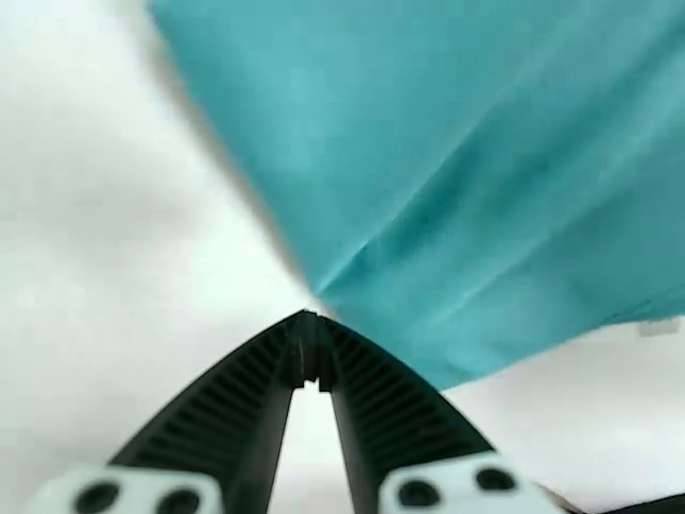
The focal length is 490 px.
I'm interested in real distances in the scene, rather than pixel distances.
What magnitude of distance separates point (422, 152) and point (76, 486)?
0.123 metres

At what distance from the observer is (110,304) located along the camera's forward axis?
0.178 metres

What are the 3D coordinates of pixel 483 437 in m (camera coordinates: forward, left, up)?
(0.087, -0.027, -0.033)

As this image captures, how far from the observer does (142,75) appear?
13.8 cm

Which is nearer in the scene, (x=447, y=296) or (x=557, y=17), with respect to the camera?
(x=557, y=17)

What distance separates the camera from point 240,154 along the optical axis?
0.492ft

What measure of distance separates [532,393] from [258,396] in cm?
16.0

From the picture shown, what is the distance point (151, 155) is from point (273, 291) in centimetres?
6.3

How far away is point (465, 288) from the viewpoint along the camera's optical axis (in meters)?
0.184

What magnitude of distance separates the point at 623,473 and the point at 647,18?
0.228 metres

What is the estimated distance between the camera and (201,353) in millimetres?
194

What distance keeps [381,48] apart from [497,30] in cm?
3.1

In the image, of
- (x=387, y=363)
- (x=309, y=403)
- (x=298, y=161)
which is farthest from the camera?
(x=309, y=403)

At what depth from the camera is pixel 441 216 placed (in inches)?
6.60

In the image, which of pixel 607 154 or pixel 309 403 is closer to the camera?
pixel 607 154

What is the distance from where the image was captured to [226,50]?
132 millimetres

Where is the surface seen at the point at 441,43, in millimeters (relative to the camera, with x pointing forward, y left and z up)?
(133, -30, 57)

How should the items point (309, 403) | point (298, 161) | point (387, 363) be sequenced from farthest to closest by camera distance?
point (309, 403), point (298, 161), point (387, 363)

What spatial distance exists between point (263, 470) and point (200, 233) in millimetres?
92

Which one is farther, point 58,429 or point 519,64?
point 58,429

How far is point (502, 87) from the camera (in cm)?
14.1

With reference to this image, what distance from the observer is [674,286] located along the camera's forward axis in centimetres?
18.4

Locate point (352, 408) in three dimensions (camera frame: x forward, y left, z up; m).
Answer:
(0.095, -0.004, -0.031)
